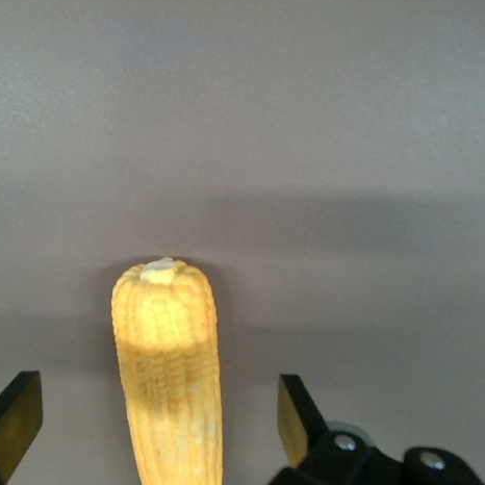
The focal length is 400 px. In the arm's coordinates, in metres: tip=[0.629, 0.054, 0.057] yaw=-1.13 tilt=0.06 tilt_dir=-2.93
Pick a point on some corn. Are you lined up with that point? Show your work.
Corn: at (162, 303)
Going straight down, the gripper lands at: (166, 362)
Offset right in the picture ≈ -0.001 m
Offset up in the picture ≈ 0.028 m
Picture right, in the arm's axes = (cos(yaw), sin(yaw)) = (cos(-1.13), sin(-1.13)) = (0.427, -0.904)
Picture up, in the arm's axes = (-sin(yaw), cos(yaw)) = (0.904, 0.427)
Move = offset right · picture right + offset up · picture up = -0.001 · (0.427, -0.904) + 0.028 · (0.904, 0.427) = (0.025, 0.013) m
Target = tip + move = (0.629, 0.054) + (0.025, 0.013) = (0.654, 0.067) m
Distance to move = √(0.025² + 0.013²) = 0.028 m
Lined up (within 0.02 m)? 0.028 ≥ 0.02, so no
